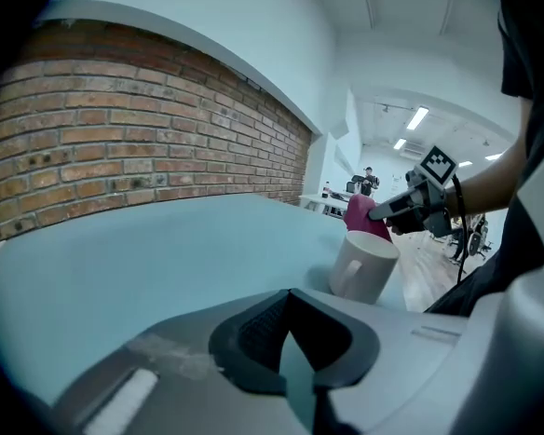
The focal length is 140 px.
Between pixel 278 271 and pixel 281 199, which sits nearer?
pixel 278 271

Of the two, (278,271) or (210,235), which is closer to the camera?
(278,271)

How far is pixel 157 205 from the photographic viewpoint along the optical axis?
1.519 ft

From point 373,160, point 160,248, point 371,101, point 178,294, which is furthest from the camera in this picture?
point 373,160

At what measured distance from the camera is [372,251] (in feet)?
0.502

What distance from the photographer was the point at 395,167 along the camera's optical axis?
3.930 meters

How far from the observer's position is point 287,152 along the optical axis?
1.148 metres

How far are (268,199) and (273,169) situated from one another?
0.403 m

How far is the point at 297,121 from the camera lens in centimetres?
112.3

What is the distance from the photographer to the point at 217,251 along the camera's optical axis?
0.264 meters

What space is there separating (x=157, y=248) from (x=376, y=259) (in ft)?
1.217

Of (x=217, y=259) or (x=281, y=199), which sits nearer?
(x=217, y=259)

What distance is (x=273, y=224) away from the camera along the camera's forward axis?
1.437 ft

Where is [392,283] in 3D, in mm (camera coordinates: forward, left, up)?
(201, -231, -129)

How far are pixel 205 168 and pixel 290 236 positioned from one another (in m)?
0.540

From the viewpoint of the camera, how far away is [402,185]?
3877 millimetres

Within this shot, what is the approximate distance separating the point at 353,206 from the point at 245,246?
0.821 feet

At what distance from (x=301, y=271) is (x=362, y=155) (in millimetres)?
5954

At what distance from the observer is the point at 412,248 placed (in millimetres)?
2008

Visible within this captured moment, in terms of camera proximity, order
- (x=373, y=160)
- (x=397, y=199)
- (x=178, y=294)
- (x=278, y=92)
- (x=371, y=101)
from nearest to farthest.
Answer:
(x=178, y=294), (x=397, y=199), (x=278, y=92), (x=371, y=101), (x=373, y=160)

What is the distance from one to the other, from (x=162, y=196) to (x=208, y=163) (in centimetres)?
26.1

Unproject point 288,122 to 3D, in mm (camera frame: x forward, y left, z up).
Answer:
(1027, -124, 787)

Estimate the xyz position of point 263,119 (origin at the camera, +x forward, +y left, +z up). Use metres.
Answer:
(0.819, 0.066, 0.644)
